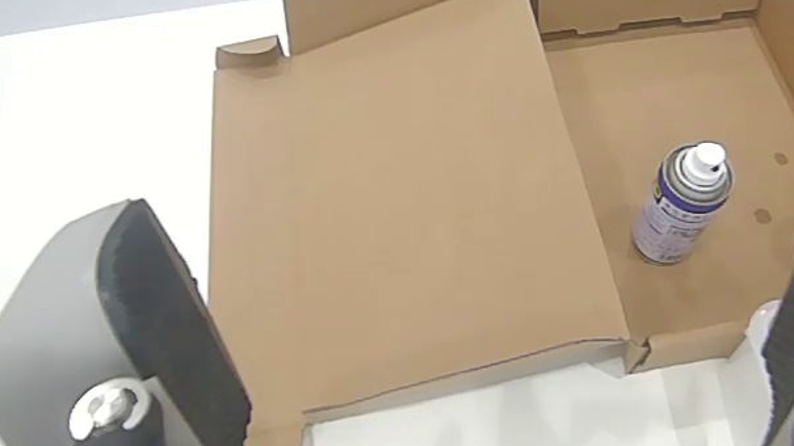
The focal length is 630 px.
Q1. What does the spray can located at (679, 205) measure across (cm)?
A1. 3.8 cm

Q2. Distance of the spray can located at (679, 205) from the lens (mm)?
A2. 383 mm

